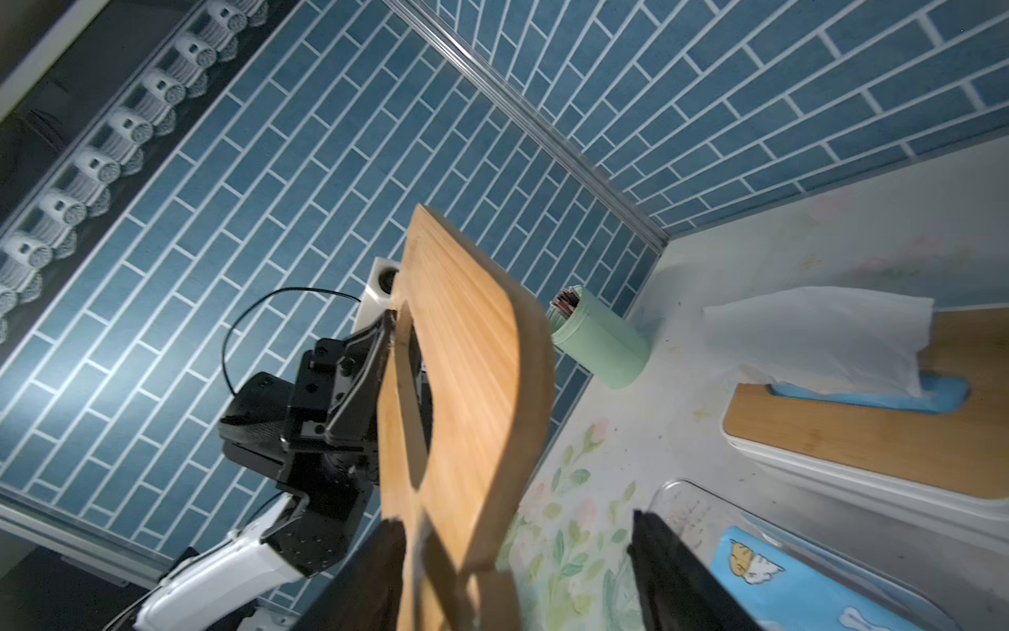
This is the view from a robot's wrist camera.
- Tell me how wide the green cup is. Give it in cm.
= 9.6
